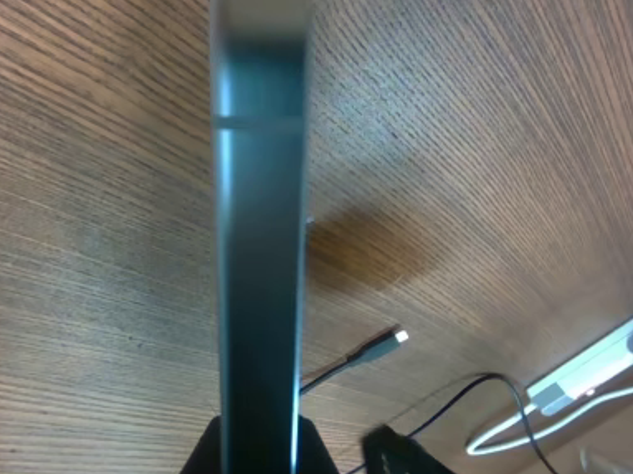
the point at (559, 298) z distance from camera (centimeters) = 41.6
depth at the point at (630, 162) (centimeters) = 31.4
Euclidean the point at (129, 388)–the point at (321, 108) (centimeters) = 17.0
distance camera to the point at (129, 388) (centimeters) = 26.1
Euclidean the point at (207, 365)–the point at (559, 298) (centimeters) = 27.7
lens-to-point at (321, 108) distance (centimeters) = 19.1
